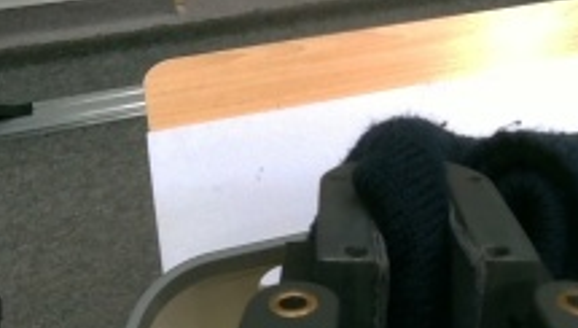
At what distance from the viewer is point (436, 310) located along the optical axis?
0.09 metres

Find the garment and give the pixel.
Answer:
(522, 205)

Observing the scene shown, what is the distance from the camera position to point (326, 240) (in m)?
0.08

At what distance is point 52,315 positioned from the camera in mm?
993

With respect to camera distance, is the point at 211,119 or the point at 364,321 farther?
the point at 211,119

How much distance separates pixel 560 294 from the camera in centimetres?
6.9

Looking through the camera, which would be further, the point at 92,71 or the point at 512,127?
the point at 92,71

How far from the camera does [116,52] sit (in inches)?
55.56

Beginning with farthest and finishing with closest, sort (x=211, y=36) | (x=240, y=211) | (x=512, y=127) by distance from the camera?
(x=211, y=36) → (x=512, y=127) → (x=240, y=211)

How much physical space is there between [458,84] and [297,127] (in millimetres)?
127

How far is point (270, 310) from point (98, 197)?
113.2cm

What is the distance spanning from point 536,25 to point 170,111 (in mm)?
323

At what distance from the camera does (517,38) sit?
0.49 meters

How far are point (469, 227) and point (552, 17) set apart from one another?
1.626ft

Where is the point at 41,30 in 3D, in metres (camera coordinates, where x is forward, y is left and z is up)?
(1.458, 0.588, 0.318)

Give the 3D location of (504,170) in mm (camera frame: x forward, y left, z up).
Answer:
(125, -47, -1)

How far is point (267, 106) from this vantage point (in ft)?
1.46

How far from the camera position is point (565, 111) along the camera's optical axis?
407 mm
